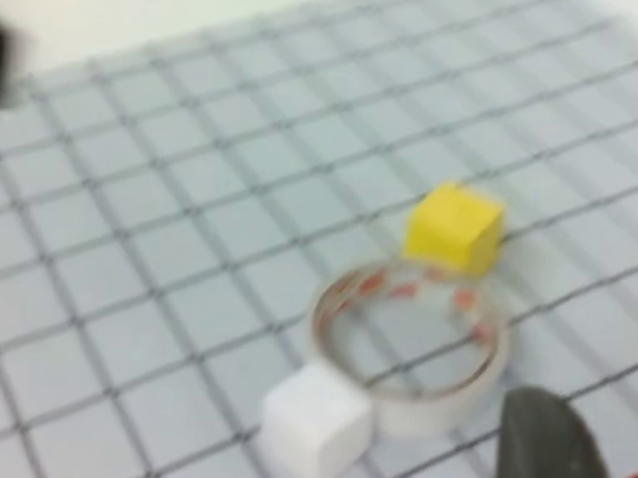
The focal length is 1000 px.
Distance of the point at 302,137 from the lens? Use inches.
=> 22.8 inches.
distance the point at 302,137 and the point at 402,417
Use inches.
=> 8.6 inches.
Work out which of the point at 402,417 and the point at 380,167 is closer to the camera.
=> The point at 402,417.
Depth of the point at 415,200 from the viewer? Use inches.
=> 21.3 inches.
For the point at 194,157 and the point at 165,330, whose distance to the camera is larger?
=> The point at 194,157.
